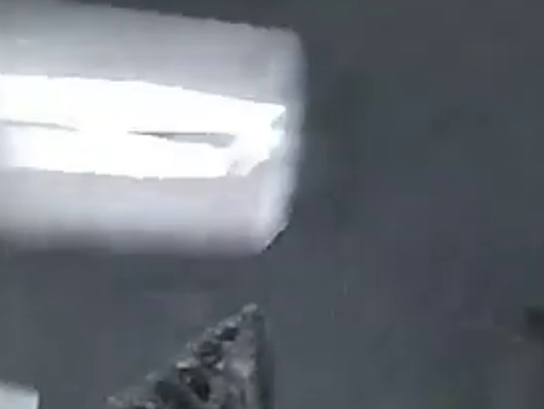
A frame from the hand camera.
Distance from the spot at 441,141 to the spot at 406,14? (in cm) Don't use digits. three centimetres
Distance from the spot at 185,203 to the spot at 368,253? (in cm) Don't use digits. five centimetres
Distance from the spot at 322,255 to the spot at 50,352? (in cm) Don't use digits. seven centimetres
